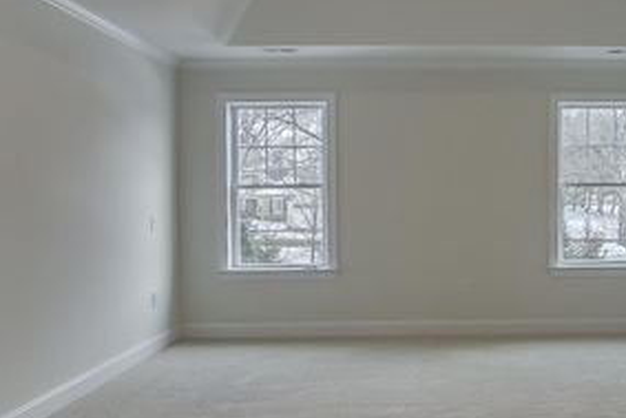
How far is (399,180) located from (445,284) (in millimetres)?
1003

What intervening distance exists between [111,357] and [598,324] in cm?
384

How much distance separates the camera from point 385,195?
5.61 metres

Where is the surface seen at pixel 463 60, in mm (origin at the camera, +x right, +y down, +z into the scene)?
(1301, -1274, 5331)

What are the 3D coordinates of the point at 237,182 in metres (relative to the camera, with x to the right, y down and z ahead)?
(-0.60, -0.24, 5.96)

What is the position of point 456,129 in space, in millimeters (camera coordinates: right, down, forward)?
(1275, -701, 5477)

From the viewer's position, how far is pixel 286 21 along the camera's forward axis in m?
4.87

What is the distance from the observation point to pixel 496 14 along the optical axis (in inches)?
179

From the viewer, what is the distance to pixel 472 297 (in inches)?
216

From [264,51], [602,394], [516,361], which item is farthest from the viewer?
[264,51]

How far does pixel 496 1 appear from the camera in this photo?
14.7 ft

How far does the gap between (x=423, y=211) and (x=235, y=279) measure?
174cm

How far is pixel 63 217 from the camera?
4.23 meters

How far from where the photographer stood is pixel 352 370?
4.59 metres

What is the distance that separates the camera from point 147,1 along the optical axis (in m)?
4.09

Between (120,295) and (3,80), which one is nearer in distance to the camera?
(3,80)

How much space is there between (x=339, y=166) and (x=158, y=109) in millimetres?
1509

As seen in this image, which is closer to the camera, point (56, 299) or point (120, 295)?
point (56, 299)

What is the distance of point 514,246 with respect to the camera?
17.7 feet

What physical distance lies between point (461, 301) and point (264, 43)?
269cm

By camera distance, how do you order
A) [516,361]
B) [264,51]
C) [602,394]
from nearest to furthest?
[602,394] < [516,361] < [264,51]

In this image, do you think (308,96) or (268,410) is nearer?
(268,410)

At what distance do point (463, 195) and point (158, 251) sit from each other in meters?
2.54
